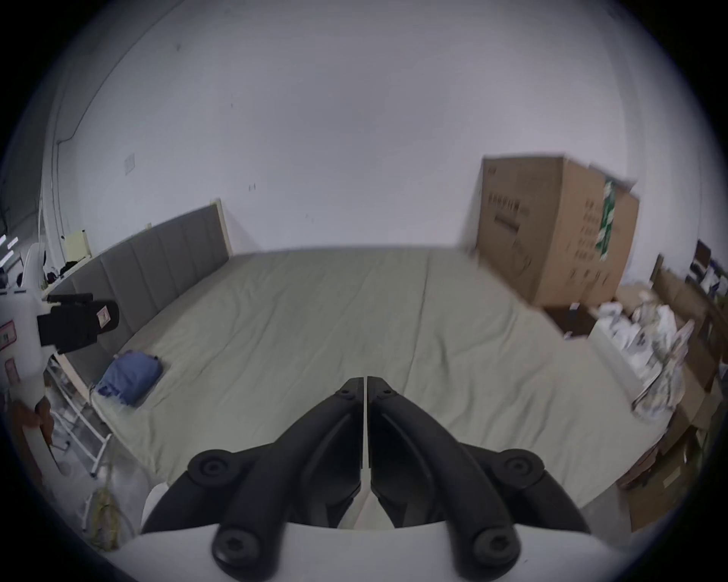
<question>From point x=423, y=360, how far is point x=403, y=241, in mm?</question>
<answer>809 millimeters</answer>
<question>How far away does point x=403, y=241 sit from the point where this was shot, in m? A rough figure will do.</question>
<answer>1.14 meters</answer>
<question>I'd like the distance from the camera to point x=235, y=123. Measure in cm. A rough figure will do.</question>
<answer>83 centimeters</answer>
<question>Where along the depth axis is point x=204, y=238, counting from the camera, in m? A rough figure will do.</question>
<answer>0.96 meters</answer>
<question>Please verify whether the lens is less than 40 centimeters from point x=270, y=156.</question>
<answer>no</answer>
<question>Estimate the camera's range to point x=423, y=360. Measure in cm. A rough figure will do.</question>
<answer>45 centimeters</answer>
